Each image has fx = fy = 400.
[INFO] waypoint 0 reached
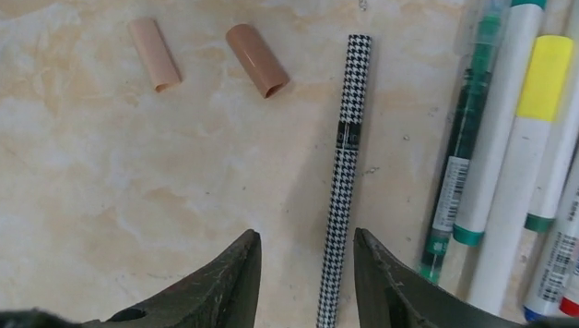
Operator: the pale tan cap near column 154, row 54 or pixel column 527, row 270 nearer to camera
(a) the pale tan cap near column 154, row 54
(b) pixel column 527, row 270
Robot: (b)
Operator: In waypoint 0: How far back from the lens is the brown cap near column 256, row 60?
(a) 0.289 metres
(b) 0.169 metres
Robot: (b)
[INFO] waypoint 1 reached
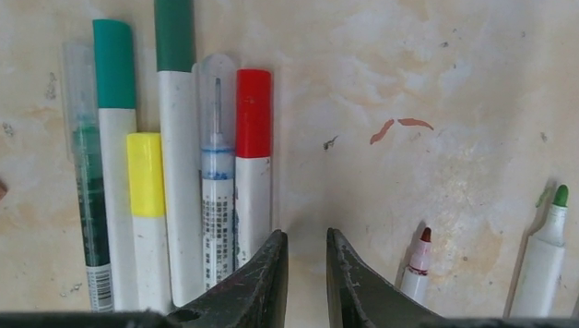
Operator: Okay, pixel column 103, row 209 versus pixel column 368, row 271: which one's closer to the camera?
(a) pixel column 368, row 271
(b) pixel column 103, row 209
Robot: (a)
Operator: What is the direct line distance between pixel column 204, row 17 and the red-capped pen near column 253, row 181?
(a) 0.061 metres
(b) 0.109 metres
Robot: (a)
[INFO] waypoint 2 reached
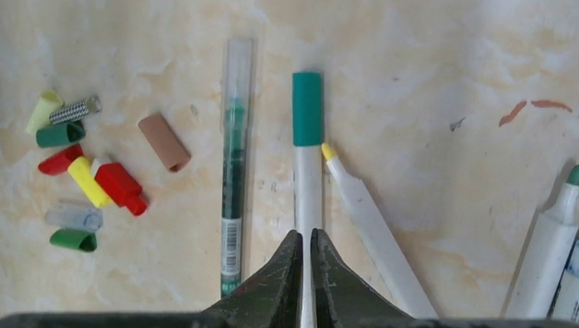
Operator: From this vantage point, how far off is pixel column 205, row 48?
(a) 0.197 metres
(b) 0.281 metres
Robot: (a)
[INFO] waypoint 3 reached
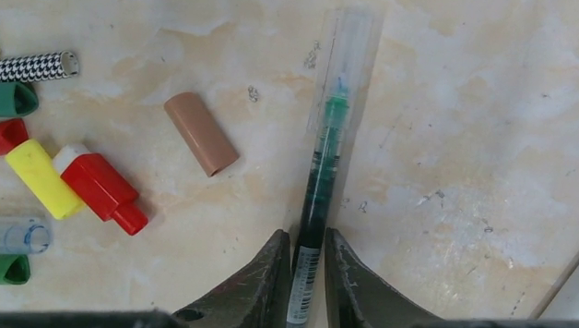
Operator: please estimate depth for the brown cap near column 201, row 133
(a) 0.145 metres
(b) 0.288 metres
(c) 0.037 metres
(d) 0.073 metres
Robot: (a)
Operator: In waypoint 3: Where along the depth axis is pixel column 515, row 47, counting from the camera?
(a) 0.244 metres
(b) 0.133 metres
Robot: (b)
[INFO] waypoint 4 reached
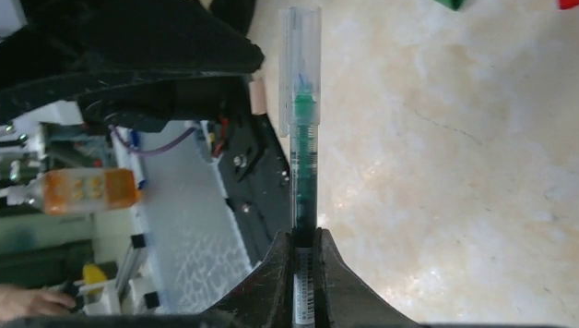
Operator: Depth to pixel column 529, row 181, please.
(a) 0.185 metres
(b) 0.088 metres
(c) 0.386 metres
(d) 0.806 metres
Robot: (a)
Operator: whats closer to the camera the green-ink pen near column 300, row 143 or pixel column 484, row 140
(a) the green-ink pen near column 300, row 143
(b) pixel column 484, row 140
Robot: (a)
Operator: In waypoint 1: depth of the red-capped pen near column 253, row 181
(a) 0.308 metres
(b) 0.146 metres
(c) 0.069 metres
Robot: (b)
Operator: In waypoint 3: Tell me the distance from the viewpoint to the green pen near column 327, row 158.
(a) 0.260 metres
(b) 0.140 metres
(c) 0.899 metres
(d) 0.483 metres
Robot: (b)
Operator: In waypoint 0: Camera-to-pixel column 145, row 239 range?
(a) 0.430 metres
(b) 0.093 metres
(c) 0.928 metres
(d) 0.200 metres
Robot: (d)
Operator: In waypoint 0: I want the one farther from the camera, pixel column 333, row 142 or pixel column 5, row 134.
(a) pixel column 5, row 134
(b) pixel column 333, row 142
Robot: (a)
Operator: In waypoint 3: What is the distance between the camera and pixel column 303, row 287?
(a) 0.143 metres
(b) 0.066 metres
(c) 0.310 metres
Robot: (a)
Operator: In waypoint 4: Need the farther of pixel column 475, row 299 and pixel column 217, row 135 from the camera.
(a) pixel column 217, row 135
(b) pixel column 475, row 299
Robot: (a)
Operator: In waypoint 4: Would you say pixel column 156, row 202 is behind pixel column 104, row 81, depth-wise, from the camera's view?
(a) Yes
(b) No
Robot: (a)
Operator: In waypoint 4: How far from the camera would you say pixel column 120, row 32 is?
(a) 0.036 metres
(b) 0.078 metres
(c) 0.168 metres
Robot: (c)
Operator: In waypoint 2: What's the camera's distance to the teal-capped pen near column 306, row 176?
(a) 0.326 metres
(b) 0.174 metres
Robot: (b)
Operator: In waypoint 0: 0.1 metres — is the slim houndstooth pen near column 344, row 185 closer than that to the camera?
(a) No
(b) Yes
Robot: (a)
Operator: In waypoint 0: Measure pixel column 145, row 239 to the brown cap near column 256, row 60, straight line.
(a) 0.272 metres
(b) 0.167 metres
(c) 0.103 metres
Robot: (c)
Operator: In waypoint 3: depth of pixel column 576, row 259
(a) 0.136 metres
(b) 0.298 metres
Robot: (a)
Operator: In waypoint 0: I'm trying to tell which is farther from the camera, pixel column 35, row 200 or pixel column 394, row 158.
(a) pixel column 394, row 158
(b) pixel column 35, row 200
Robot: (b)
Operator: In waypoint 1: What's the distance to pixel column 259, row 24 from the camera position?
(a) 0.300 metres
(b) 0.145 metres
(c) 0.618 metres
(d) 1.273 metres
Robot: (b)
